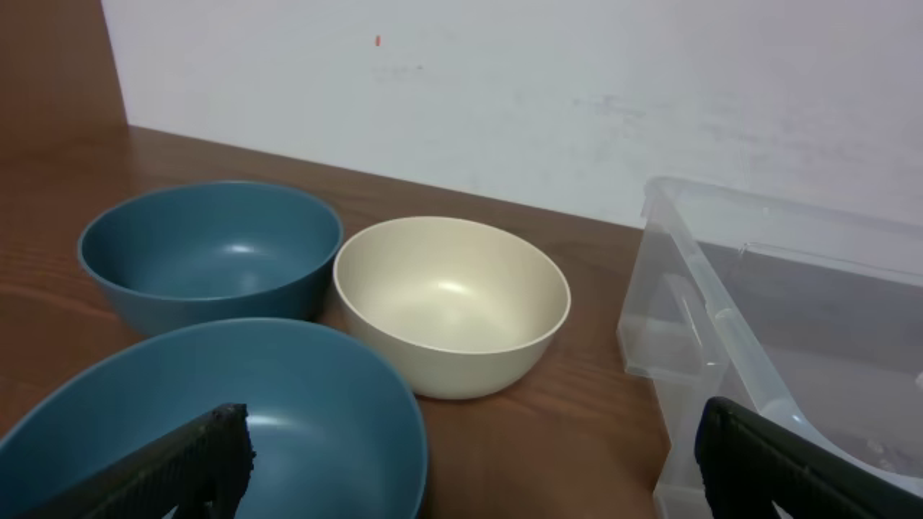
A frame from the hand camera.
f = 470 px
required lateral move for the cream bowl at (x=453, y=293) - left
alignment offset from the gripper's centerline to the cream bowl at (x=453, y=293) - left 11 millimeters; down 136 millimeters
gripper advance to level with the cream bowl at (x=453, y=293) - 288 millimeters
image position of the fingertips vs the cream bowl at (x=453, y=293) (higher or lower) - lower
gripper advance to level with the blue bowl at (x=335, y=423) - 126 millimeters
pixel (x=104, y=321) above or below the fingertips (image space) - above
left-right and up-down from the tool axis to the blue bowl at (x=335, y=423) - left 73 millimeters; down 127 millimeters
